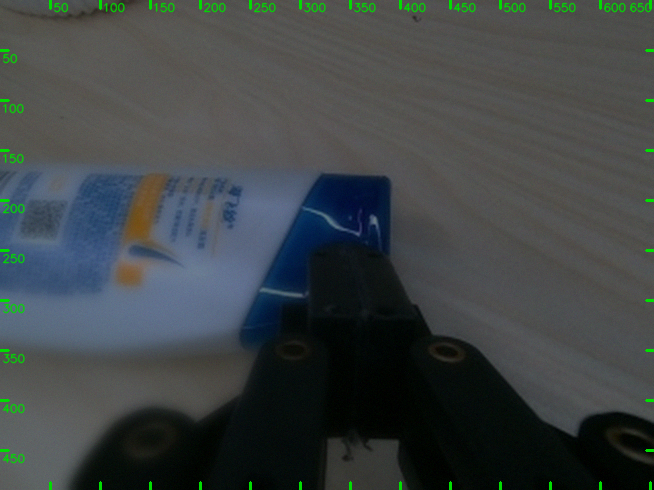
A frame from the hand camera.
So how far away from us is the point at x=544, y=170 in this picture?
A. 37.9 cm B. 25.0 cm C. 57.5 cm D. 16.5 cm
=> D
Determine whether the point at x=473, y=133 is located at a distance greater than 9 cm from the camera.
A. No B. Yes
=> B
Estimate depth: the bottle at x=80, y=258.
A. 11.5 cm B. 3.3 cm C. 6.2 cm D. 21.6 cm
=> A
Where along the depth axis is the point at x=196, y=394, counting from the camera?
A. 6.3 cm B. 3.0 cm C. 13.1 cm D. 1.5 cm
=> C
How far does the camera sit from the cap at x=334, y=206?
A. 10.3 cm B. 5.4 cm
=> A
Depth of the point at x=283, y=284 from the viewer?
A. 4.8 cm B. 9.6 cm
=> B
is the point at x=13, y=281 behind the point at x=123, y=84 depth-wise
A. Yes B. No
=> B
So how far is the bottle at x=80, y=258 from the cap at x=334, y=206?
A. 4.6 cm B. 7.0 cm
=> B
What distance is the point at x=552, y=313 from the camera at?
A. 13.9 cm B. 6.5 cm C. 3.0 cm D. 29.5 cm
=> A
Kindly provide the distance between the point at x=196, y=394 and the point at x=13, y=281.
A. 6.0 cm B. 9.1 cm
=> A
